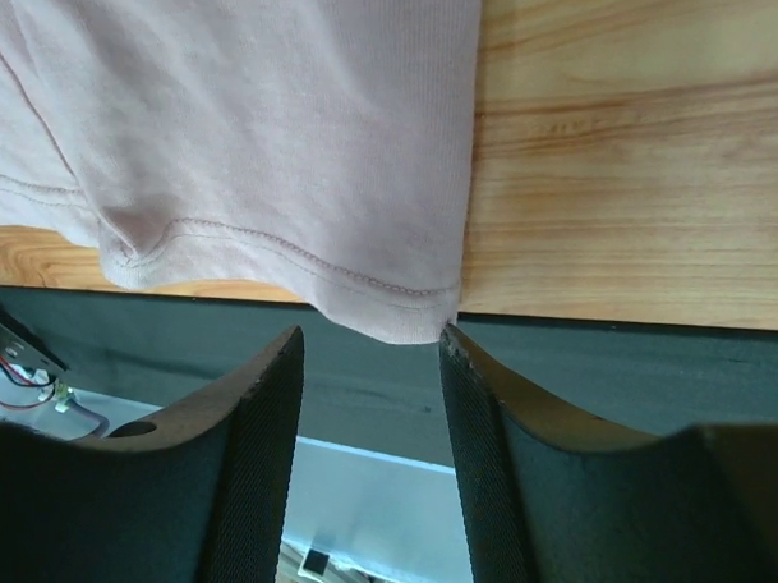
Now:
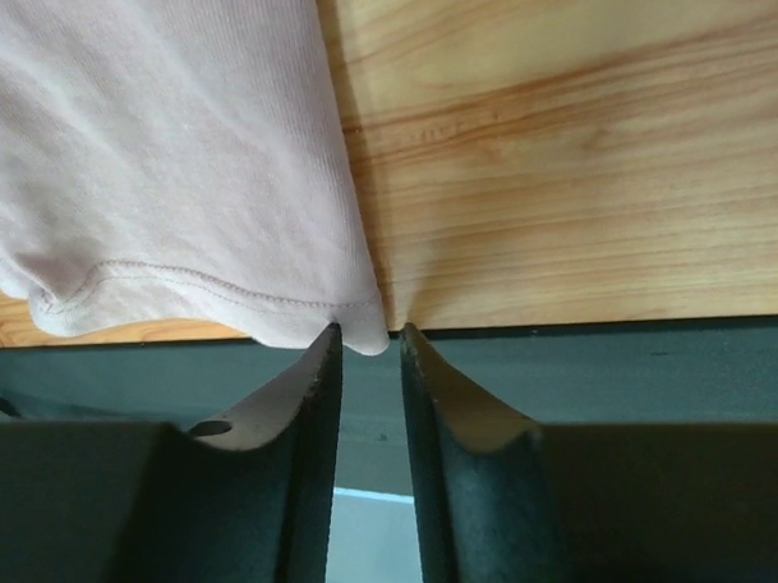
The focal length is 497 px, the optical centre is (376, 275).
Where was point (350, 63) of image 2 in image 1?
[498, 47]
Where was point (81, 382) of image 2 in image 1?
[119, 329]
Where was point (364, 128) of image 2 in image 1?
[490, 114]
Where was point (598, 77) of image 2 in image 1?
[766, 88]
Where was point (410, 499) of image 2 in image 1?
[439, 467]
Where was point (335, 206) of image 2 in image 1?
[444, 189]
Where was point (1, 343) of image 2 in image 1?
[44, 283]
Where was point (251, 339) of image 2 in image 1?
[309, 306]
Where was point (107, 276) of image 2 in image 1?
[180, 233]
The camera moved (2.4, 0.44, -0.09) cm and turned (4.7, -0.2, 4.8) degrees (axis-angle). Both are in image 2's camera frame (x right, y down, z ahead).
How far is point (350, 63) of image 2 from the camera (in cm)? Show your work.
Same point in image 1: (498, 47)
Lens distortion: small
With the camera's turn undone = (498, 47) rotated by (-4.7, 0.2, -4.8) degrees = (478, 85)
Parallax in x = 478 − 350 = 128 px
Pixels from centre = 478 − 376 = 102 px
Depth = (focal length × move right − pixels from centre × move ahead) / parallax = (497 × 2.4 − 102 × (-0.09)) / 128 = (1192.8 − (-9.18)) / 128 = 1201.98 / 128 = 9.4 cm
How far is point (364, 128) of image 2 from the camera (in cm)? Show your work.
Same point in image 1: (490, 114)
Lens distortion: small
With the camera's turn undone = (490, 114) rotated by (-4.7, 0.2, -4.8) degrees = (477, 149)
Parallax in x = 477 − 364 = 113 px
Pixels from centre = 477 − 376 = 101 px
Depth = (focal length × move right − pixels from centre × move ahead) / parallax = (497 × 2.4 − 101 × (-0.09)) / 113 = (1192.8 − (-9.09)) / 113 = 1201.89 / 113 = 10.6 cm
